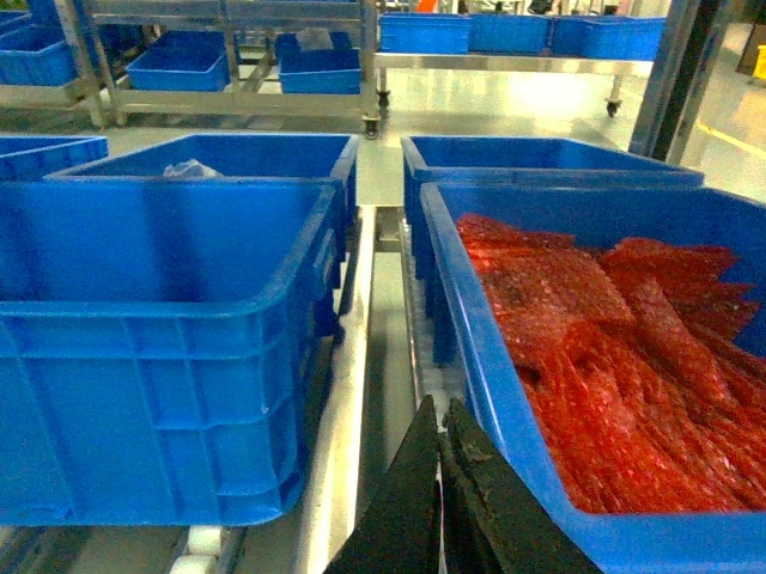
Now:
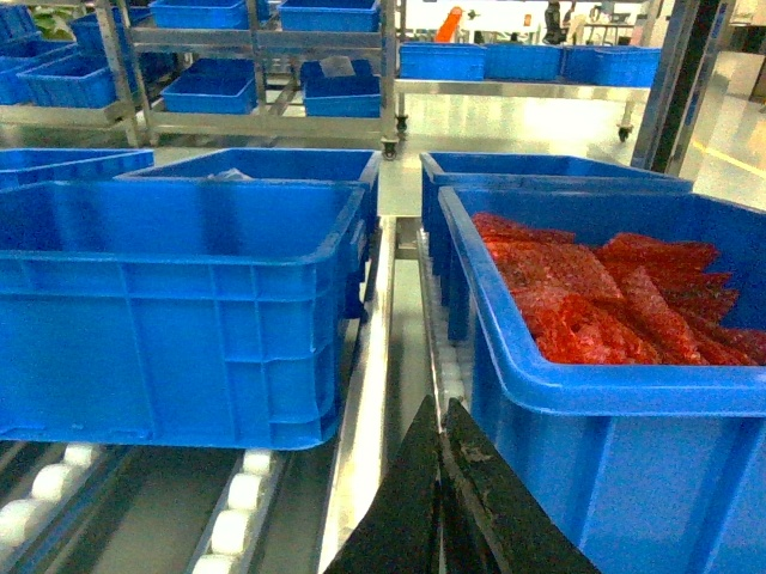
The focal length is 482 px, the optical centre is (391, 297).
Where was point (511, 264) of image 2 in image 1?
[504, 276]
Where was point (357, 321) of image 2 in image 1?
[330, 340]
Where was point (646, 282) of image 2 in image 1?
[659, 298]
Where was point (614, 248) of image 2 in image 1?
[620, 255]
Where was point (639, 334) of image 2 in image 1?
[655, 366]
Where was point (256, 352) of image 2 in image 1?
[193, 417]
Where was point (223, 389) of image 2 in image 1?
[155, 460]
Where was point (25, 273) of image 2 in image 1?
out of view
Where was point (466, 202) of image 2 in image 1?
[450, 202]
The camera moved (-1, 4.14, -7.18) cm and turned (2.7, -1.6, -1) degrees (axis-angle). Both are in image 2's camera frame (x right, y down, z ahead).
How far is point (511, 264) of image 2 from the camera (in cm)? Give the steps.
Same point in image 1: (504, 276)
Lens distortion: small
Corrected for the turn = (504, 276) rotated by (-2.7, 1.6, 1) degrees = (518, 301)
Shift in y = 301 - 264 = 37 px
Pixels from centre = 301 - 297 = 4 px
Depth = (focal length * move down - pixels from centre * move ahead) / shift = (482 * 4.14 - 4 * (-7.18)) / 37 = (1995.48 - (-28.72)) / 37 = 2024.2 / 37 = 54.7 cm
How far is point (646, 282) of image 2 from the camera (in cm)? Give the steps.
Same point in image 1: (659, 298)
Lens distortion: small
Corrected for the turn = (659, 298) rotated by (-2.7, 1.6, 1) degrees = (677, 326)
Shift in y = 326 - 282 = 44 px
Pixels from centre = 326 - 297 = 29 px
Depth = (focal length * move down - pixels from centre * move ahead) / shift = (482 * 4.14 - 29 * (-7.18)) / 44 = (1995.48 - (-208.22)) / 44 = 2203.7 / 44 = 50.1 cm
